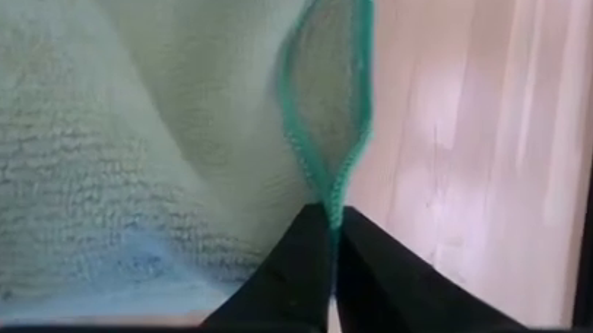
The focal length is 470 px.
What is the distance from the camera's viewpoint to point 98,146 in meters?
0.117

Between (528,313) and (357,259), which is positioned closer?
(357,259)

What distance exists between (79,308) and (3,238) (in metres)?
0.026

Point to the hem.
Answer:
(330, 196)

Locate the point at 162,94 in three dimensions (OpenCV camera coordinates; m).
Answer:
(-0.037, -0.020, 0.129)

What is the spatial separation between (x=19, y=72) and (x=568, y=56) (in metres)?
0.382

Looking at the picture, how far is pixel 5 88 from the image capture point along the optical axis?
0.103m

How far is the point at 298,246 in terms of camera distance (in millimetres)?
83

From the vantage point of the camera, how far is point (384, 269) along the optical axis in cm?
7.4

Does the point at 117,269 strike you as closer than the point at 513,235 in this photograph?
Yes

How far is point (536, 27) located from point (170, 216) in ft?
0.959

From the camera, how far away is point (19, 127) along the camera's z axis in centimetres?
10.6

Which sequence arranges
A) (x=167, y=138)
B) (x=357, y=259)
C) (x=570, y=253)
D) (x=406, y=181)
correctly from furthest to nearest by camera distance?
1. (x=570, y=253)
2. (x=406, y=181)
3. (x=167, y=138)
4. (x=357, y=259)

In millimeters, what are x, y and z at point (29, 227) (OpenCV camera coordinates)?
(-61, 14, 108)

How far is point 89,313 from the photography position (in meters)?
0.120

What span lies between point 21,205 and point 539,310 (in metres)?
0.361

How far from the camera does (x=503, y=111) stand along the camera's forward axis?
0.288m

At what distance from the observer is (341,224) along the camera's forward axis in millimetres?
95
